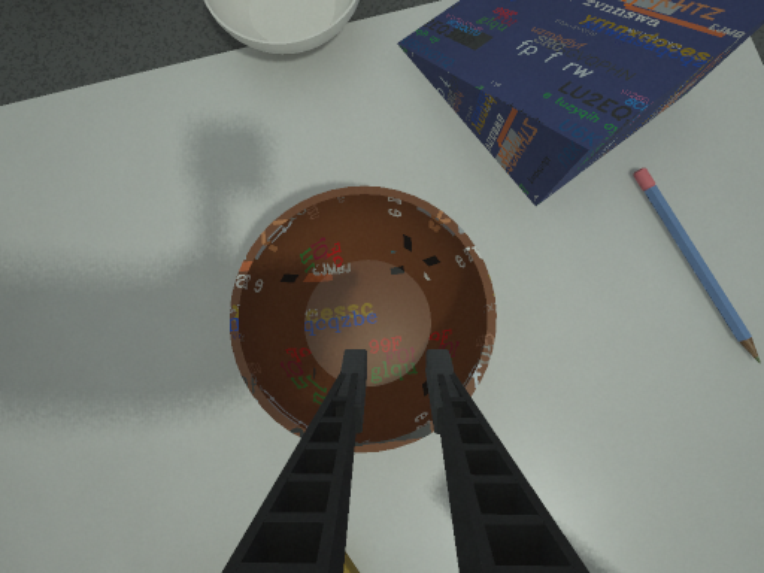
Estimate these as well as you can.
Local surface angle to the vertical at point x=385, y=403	36°
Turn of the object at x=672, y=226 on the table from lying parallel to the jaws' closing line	64°
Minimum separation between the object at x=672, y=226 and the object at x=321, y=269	12.5 cm
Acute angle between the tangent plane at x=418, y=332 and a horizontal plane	0°
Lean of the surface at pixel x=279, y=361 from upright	29°
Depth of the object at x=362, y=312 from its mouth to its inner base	4.7 cm
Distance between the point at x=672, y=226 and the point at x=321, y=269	20.2 cm
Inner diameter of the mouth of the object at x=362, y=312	11.4 cm
